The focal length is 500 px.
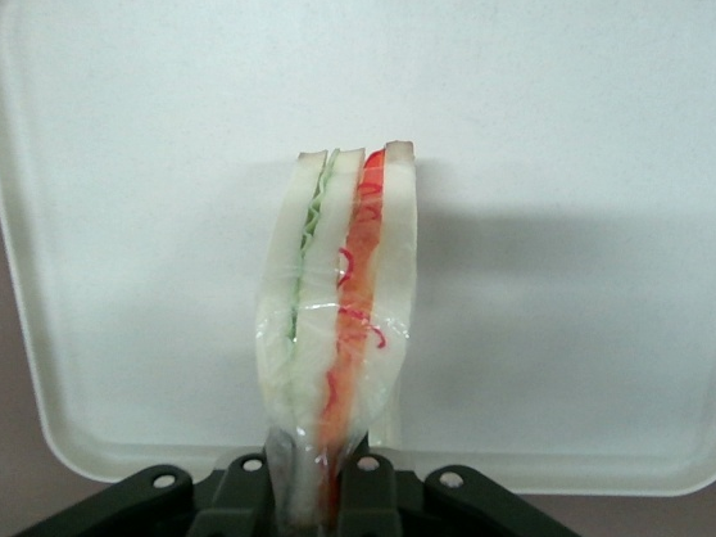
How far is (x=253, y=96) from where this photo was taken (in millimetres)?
230

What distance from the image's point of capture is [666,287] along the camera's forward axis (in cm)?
24.9

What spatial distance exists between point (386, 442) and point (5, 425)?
0.222 metres

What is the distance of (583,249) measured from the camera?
245 mm

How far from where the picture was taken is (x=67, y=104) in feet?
0.771

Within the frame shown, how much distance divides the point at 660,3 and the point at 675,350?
0.552 ft

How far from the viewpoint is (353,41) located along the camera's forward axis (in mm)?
222

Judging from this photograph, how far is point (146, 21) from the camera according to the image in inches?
8.77

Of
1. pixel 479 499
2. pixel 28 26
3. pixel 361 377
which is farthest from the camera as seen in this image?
pixel 28 26

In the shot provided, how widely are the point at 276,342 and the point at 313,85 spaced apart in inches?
5.43

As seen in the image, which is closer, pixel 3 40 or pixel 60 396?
pixel 3 40

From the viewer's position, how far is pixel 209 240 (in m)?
0.252

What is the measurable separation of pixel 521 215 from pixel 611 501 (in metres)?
0.183

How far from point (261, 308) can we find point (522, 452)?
0.671ft

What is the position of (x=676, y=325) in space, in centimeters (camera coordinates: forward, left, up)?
(25.5, -16.5, -3.0)

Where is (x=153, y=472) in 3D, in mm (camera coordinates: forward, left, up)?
(112, 46, -46)

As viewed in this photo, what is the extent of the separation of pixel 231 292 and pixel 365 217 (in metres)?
0.121

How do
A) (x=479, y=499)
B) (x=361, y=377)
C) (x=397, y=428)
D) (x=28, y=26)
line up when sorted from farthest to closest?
(x=397, y=428)
(x=28, y=26)
(x=361, y=377)
(x=479, y=499)

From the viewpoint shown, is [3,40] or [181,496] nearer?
[181,496]

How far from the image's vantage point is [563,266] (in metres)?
0.248

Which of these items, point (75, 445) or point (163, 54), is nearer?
point (163, 54)

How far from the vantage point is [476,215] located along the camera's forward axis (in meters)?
0.242

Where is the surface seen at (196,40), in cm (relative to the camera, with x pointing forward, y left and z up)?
(22.4, 7.3, 10.3)
